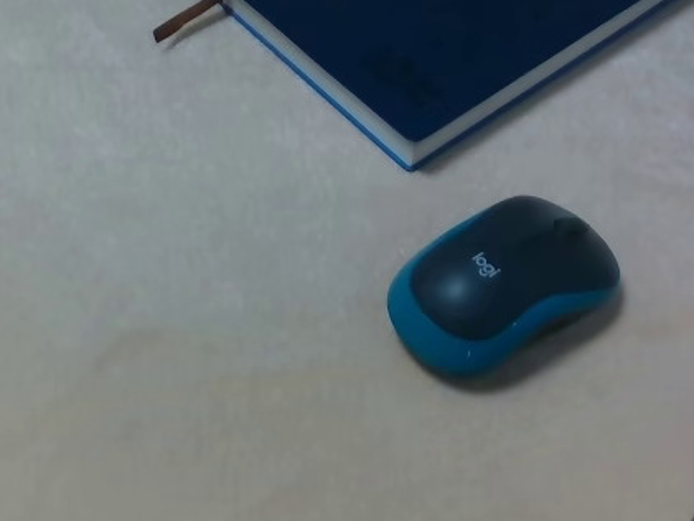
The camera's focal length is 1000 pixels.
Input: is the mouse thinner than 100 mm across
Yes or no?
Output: Yes
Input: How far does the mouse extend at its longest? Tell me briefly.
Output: Around 88 mm, longest side.
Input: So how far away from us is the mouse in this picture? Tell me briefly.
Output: About 379 mm from the camera.
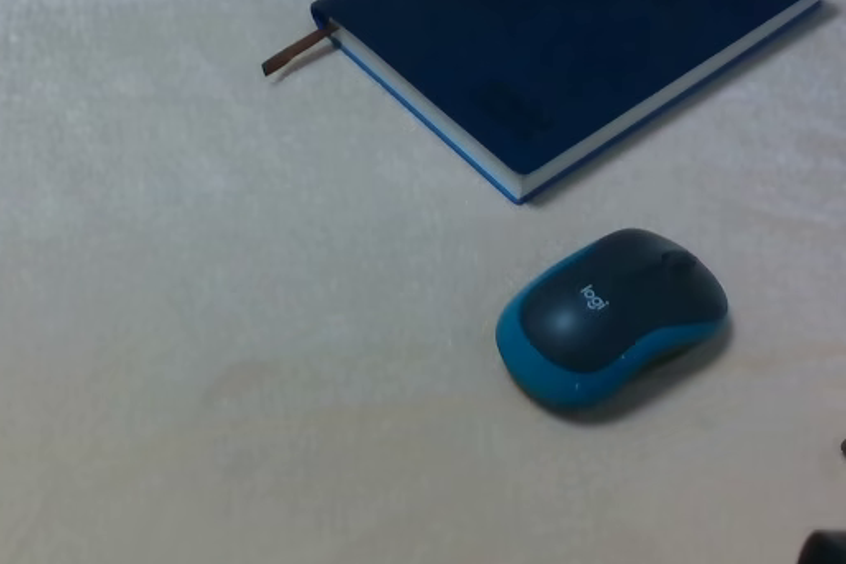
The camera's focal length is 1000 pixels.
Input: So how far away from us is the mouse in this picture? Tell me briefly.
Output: About 379 mm from the camera.
